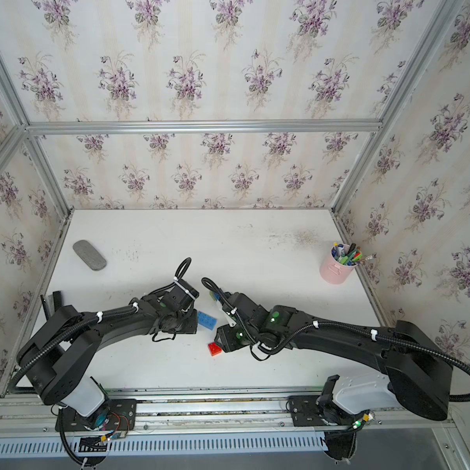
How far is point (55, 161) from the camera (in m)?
1.065
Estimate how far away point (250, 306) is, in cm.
64.6
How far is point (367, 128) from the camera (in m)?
0.979
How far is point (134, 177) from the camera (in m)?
1.141
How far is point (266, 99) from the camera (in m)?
0.931
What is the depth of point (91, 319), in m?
0.494
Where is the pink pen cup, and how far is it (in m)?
(332, 271), 0.945 m
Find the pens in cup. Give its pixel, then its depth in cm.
(342, 253), 96.3 cm
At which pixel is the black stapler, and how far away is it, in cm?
(52, 303), 91.4 cm
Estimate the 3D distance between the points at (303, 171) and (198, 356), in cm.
79.9
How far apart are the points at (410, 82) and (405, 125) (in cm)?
12.2
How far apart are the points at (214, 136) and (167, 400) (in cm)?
85.4
